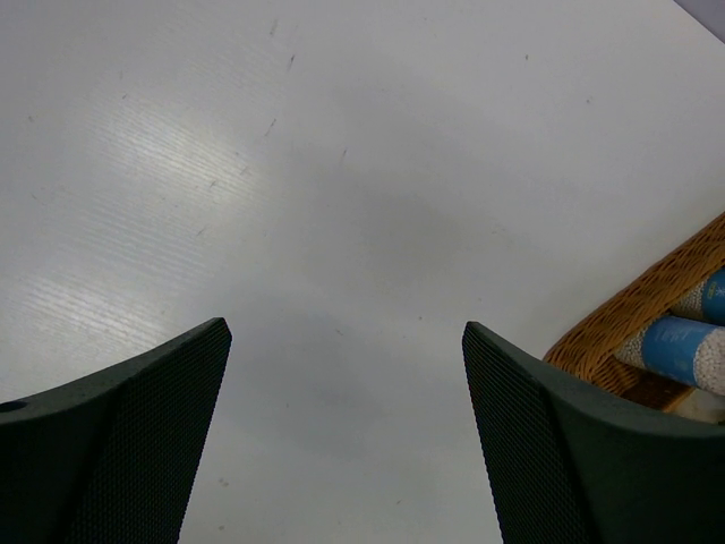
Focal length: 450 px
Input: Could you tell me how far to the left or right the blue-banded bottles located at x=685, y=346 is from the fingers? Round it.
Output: About 11 in to the right.
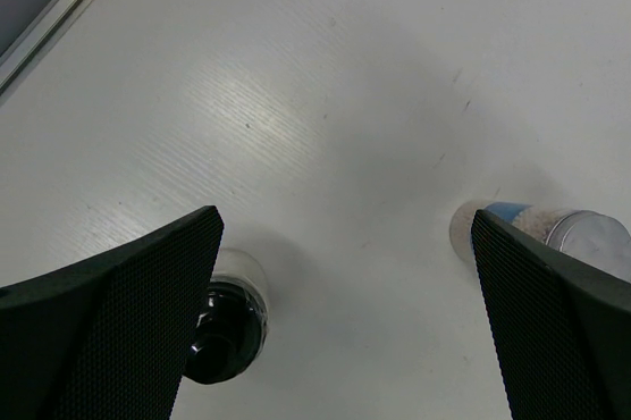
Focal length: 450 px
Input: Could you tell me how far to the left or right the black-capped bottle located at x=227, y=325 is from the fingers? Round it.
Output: About 3 in to the left.
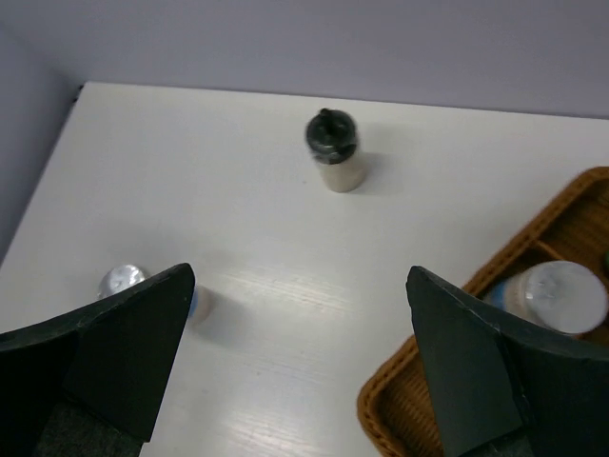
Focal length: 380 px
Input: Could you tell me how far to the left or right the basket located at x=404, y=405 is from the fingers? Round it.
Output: About 4 in to the right.
